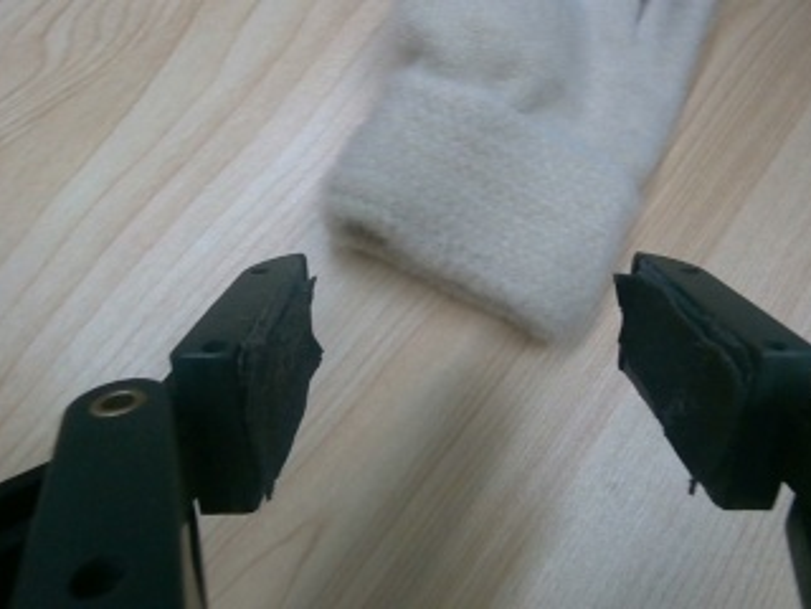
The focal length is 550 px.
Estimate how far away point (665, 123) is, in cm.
16.4
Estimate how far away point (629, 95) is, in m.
0.158
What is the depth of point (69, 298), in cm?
14.2
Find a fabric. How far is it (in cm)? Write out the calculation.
Position in the image: (505, 148)
Edge pixels: (394, 75), (645, 177)
Apparent span = √((645 - 394)² + (177 - 75)²) = 271 px
Physical span ≈ 7.7 cm
Depth = focal length × physical span / apparent span = 550 × 7.7 / 271 = 15.6 cm
